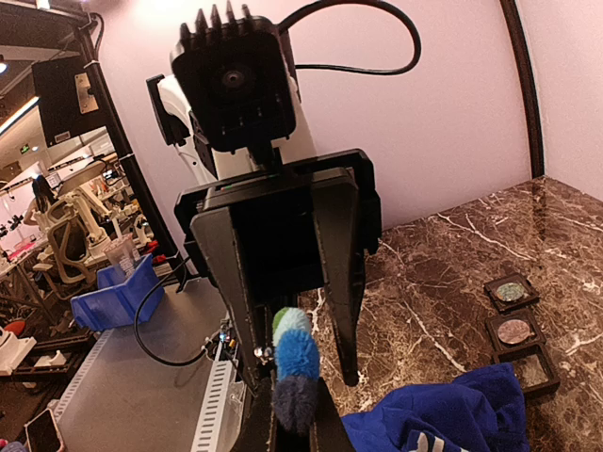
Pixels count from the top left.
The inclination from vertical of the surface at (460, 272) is 90 degrees.
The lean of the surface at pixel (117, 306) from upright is 0 degrees.
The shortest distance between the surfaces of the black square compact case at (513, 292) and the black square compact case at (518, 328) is 1.4 centimetres.
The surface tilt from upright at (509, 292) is 86 degrees.
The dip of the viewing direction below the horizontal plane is 23 degrees.
